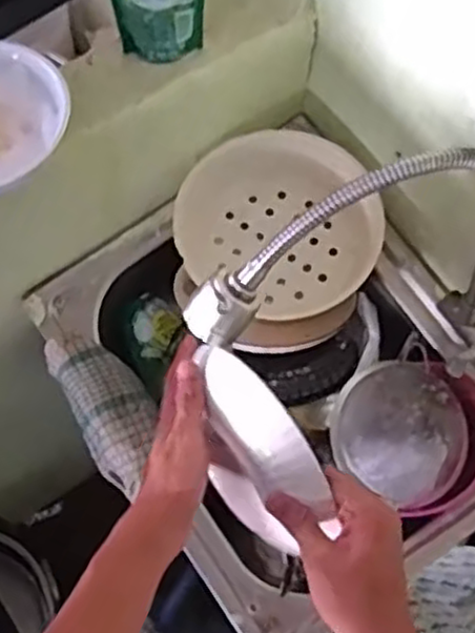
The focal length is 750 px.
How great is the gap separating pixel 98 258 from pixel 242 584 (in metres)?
0.40

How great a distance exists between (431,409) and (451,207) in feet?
0.67

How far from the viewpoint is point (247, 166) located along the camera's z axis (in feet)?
2.89

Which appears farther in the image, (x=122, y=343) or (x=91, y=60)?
(x=122, y=343)

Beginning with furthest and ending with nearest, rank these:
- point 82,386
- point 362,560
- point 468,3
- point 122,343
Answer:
point 122,343, point 82,386, point 468,3, point 362,560

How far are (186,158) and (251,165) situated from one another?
2.95 inches

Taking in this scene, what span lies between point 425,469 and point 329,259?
0.27 metres

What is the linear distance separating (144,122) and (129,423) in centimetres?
31.6

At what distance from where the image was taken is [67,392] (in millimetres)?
844

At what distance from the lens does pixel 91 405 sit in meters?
0.82

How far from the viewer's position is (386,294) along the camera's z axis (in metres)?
0.88

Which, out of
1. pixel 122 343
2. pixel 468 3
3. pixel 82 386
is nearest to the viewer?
pixel 468 3

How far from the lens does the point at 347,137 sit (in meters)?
0.91

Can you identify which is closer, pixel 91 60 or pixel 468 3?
pixel 468 3

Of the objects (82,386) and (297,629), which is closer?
(297,629)

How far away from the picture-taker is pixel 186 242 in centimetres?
85.4

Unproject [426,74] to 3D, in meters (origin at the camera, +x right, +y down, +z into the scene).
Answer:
(0.167, -0.212, 0.708)

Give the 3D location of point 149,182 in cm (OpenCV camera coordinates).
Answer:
(-10.4, -15.4, 90.0)

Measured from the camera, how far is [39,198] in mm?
806

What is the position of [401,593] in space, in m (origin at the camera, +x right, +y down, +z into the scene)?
(0.111, 0.188, 0.493)

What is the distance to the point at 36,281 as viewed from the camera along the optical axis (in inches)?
34.40

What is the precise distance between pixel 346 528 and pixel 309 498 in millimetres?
35

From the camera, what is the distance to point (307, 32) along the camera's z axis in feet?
2.64
